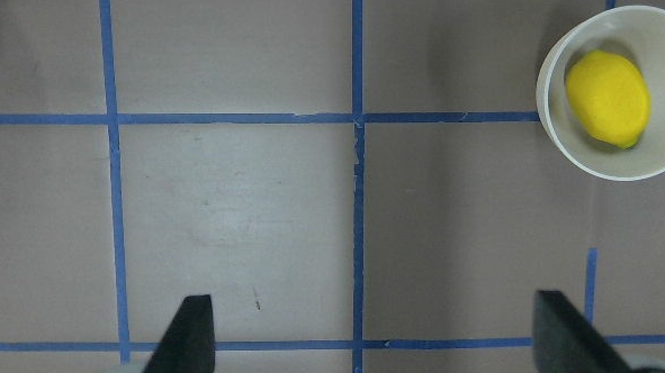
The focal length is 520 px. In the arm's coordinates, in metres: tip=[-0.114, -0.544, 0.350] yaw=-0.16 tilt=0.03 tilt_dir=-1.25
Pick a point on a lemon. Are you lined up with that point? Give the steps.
Lemon: pixel (608, 92)
Where the gripper would land: (337, 126)
Error right in the picture ≈ 0.235 m
Error up in the picture ≈ 0.037 m
Picture right, in the arm's axes = (cos(yaw), sin(yaw)) = (cos(-0.16), sin(-0.16)) = (0.987, -0.159)
Picture up, in the arm's axes = (-sin(yaw), cos(yaw)) = (0.159, 0.987)
Move = error right · picture right + error up · picture up = 0.235 · (0.987, -0.159) + 0.037 · (0.159, 0.987) = (0.238, -0.001) m
Target = tip + move = (-0.114, -0.544) + (0.238, -0.001) = (0.124, -0.545) m
Distance to move = √(0.238² + (-0.001)²) = 0.238 m
Lined up (within 0.02 m)? 0.238 ≥ 0.02, so no
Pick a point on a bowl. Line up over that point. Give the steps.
Bowl: pixel (647, 35)
Where the gripper would land: (337, 126)
Error right in the picture ≈ 0.281 m
Error up in the picture ≈ 0.088 m
Picture right, in the arm's axes = (cos(yaw), sin(yaw)) = (cos(-0.16), sin(-0.16)) = (0.987, -0.159)
Picture up, in the arm's axes = (-sin(yaw), cos(yaw)) = (0.159, 0.987)
Move = error right · picture right + error up · picture up = 0.281 · (0.987, -0.159) + 0.088 · (0.159, 0.987) = (0.291, 0.042) m
Target = tip + move = (-0.114, -0.544) + (0.291, 0.042) = (0.177, -0.502) m
Distance to move = √(0.291² + 0.042²) = 0.294 m
Lined up to begin with (within 0.02 m)? 0.294 ≥ 0.02, so no
